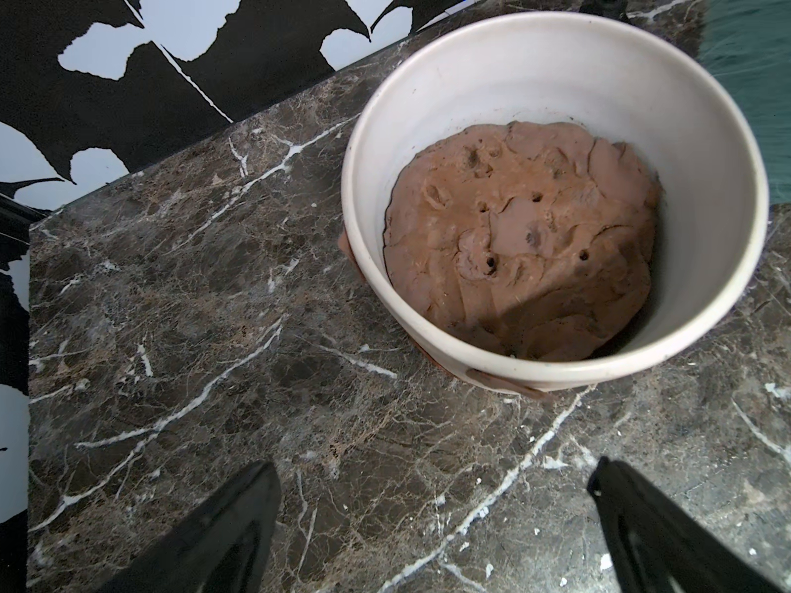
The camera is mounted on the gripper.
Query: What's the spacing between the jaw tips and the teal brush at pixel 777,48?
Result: 0.251 meters
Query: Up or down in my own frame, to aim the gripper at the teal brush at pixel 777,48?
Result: up
